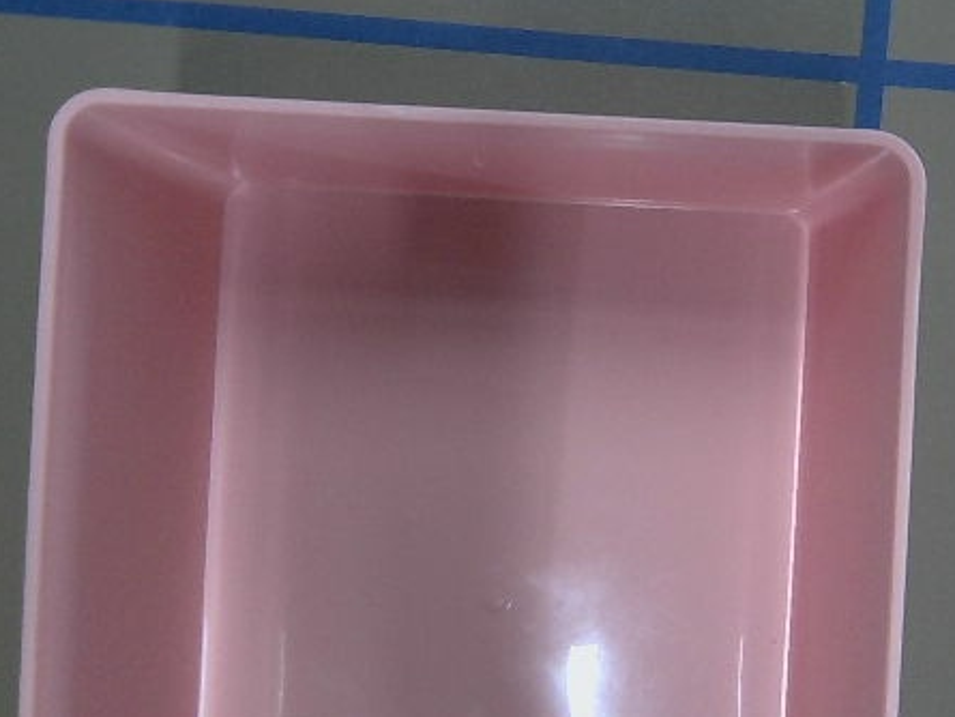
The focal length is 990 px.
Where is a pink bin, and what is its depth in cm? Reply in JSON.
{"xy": [473, 441], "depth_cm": 37.8}
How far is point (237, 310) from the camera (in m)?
0.377
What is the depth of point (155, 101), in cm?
28.2
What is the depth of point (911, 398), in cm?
28.1
